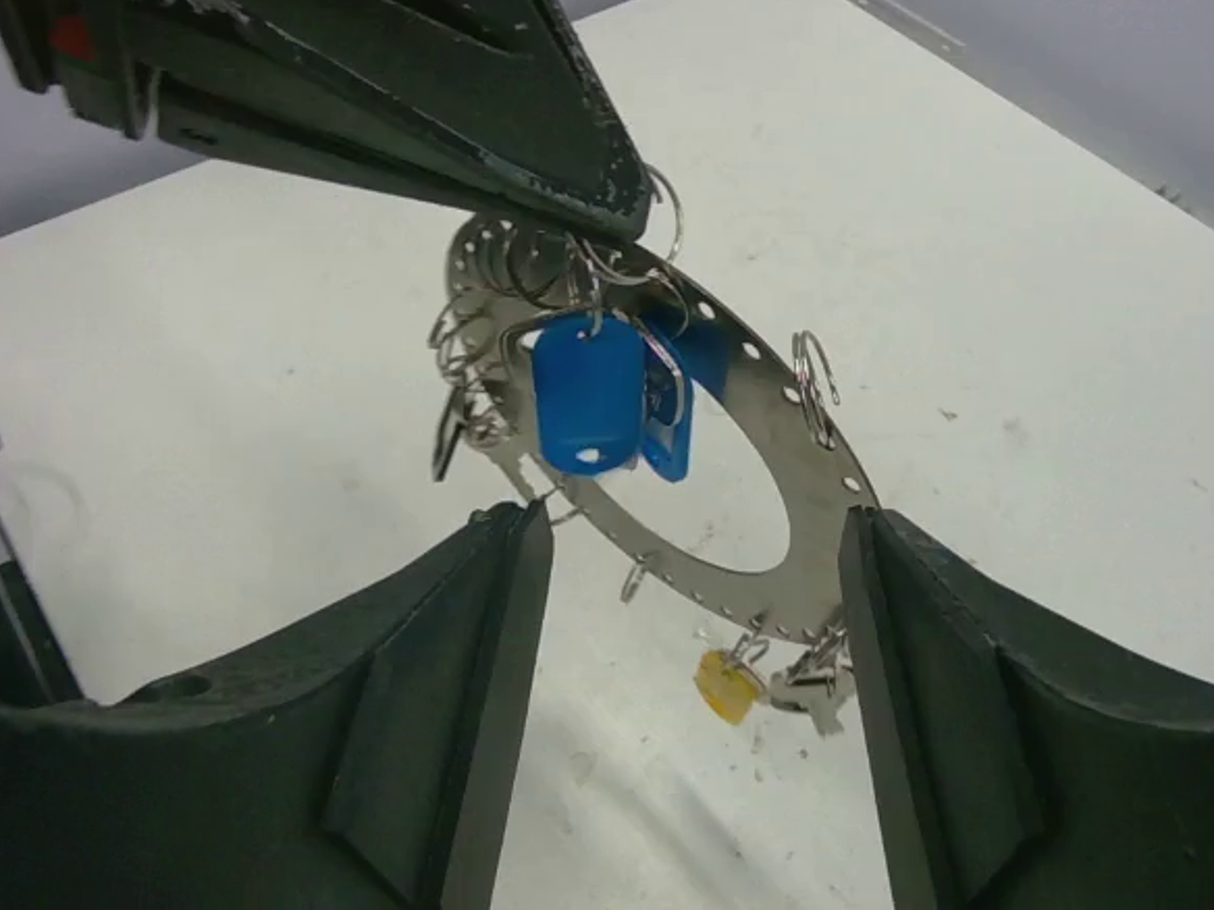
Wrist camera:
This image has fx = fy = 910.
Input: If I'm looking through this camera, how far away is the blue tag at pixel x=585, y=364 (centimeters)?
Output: 16.0 centimeters
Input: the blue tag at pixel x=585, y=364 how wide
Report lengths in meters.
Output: 0.019 meters
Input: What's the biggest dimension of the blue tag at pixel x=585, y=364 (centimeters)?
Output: 2.8 centimeters
